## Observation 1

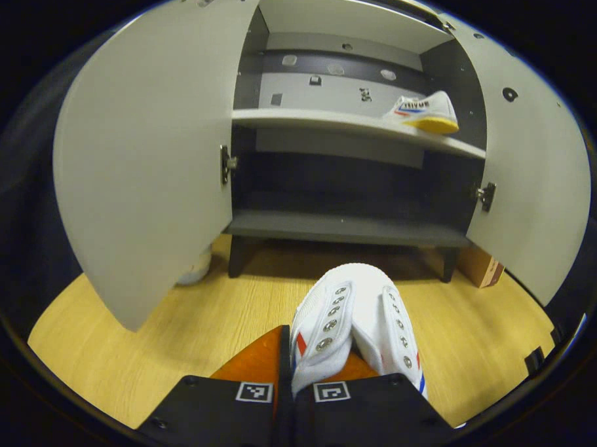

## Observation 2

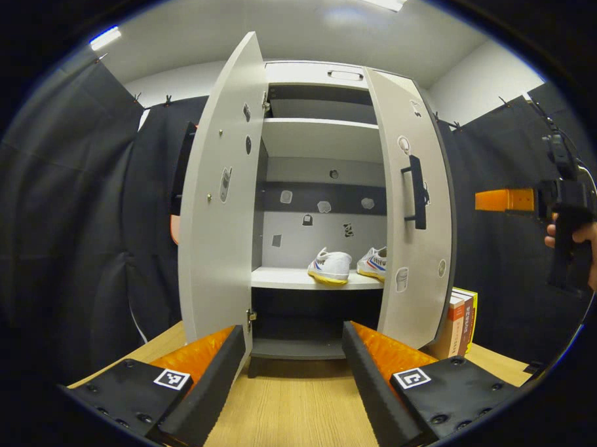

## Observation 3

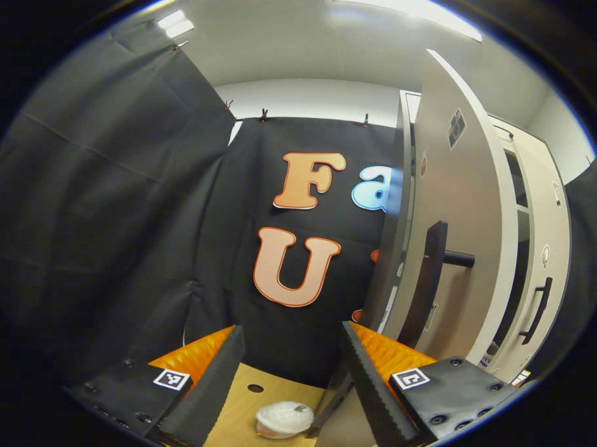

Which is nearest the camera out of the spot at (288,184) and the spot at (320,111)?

spot at (288,184)

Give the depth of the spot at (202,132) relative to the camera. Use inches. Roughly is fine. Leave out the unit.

32

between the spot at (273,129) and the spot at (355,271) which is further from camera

spot at (273,129)

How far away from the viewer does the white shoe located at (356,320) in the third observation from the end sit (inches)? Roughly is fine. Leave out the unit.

4

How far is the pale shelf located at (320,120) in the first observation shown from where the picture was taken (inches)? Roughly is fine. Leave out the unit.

11

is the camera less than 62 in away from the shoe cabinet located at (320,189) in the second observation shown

yes

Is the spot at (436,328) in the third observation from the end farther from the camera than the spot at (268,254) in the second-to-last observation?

no

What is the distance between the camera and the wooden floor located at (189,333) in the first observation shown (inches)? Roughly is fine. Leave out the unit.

9

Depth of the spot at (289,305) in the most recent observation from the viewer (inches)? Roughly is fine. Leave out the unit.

30

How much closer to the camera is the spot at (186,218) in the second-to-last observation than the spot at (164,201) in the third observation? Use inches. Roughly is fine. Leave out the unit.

18

